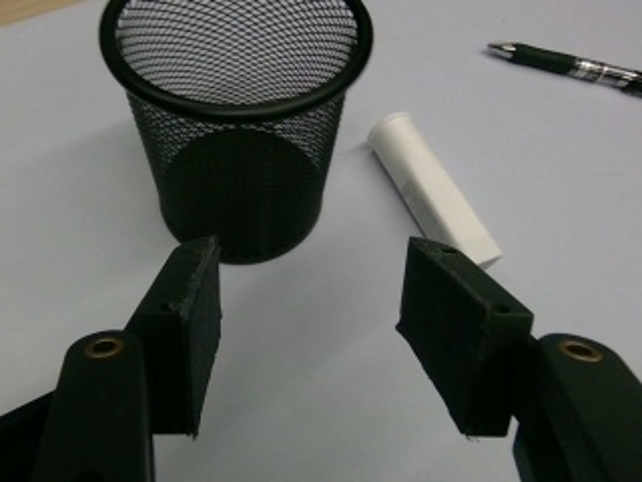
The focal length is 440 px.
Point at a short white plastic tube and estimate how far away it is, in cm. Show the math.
Pixel: (432, 185)
Edge pixels: (410, 209), (452, 180)
Size in pixels = √((452 − 410)² + (209 − 180)²) = 51 px
Real size ≈ 2.4 cm
Depth = focal length × real size ÷ size in pixels = 440 × 2.4 ÷ 51 = 20.7 cm
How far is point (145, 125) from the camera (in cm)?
14.7
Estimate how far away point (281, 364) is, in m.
0.188
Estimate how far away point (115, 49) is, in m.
0.138
